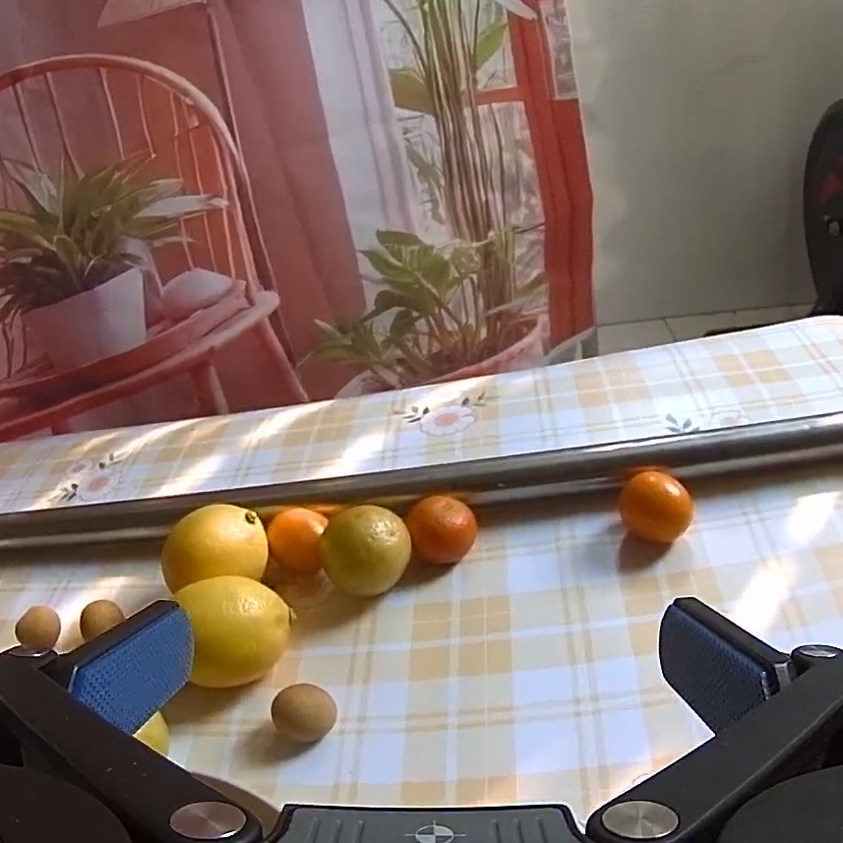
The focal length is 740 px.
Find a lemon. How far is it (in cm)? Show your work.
Location: (238, 617)
Edge pixels: (227, 575), (247, 682)
Apparent span = √((247 - 227)² + (682 - 575)²) = 109 px
Physical span ≈ 5.1 cm
Distance = focal length × physical span / apparent span = 740 × 5.1 / 109 = 34.6 cm
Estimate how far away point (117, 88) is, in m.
0.64
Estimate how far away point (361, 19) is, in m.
0.75
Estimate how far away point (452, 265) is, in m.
0.96
